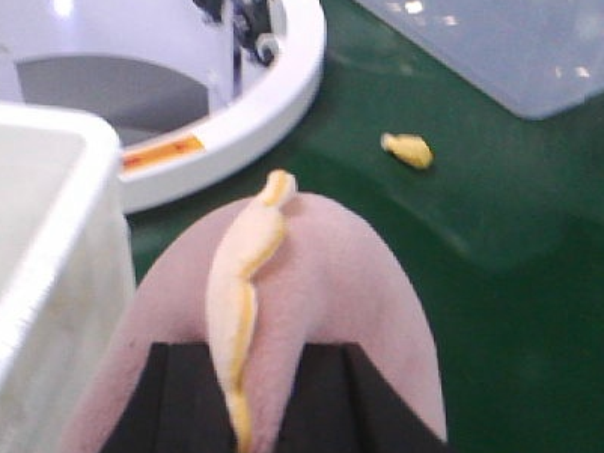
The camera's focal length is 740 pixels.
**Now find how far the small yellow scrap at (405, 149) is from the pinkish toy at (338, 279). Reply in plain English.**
About 54.5 centimeters, straight-line.

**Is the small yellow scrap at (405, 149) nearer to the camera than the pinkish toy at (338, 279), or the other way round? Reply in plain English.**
The pinkish toy is in front.

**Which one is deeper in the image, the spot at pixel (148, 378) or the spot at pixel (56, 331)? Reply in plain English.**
My answer is the spot at pixel (56, 331).

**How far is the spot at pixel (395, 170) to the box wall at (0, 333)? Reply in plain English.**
That's roughly 46.9 centimeters.

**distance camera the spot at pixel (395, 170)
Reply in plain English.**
It's 66.1 centimeters away.

